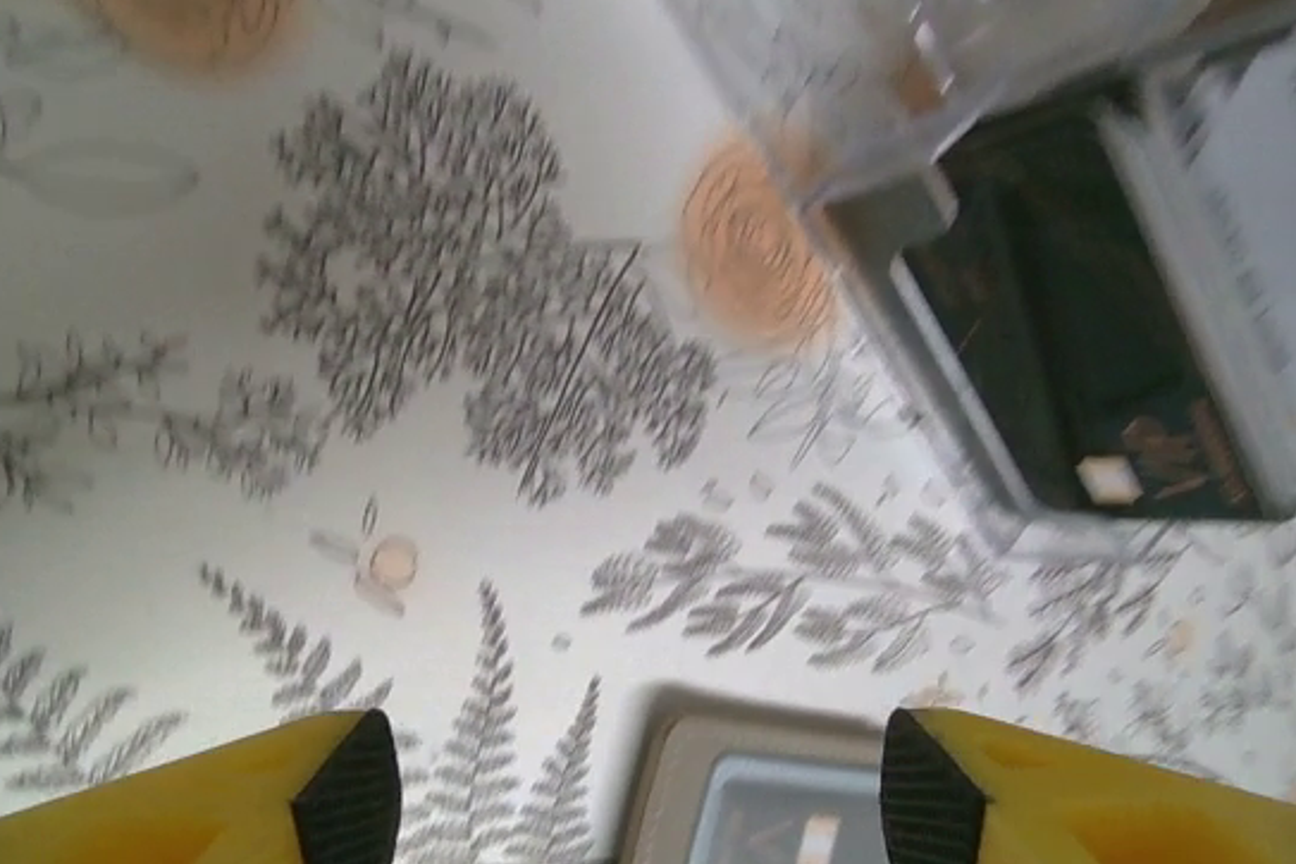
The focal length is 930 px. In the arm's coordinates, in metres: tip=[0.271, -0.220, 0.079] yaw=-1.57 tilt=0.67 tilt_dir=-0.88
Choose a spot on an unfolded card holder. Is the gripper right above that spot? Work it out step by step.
Unfolded card holder: at (657, 841)
Going straight down, the gripper lands at: (428, 613)
Error right in the image ~ 0.040 m
Error up in the image ~ -0.047 m
Image right, in the arm's axes = (cos(yaw), sin(yaw)) = (cos(-1.57), sin(-1.57)) = (0.001, -1.000)
Image up, in the arm's axes = (-sin(yaw), cos(yaw)) = (1.000, 0.001)
Move = error right * image right + error up * image up = 0.040 * (0.001, -1.000) + (-0.047) * (1.000, 0.001) = (-0.047, -0.040) m
Target = tip + move = (0.271, -0.220) + (-0.047, -0.040) = (0.224, -0.260) m
Length of the move = sqrt((-0.047)**2 + (-0.040)**2) = 0.062 m
Lined up (within 0.02 m)? 0.062 >= 0.02, so no
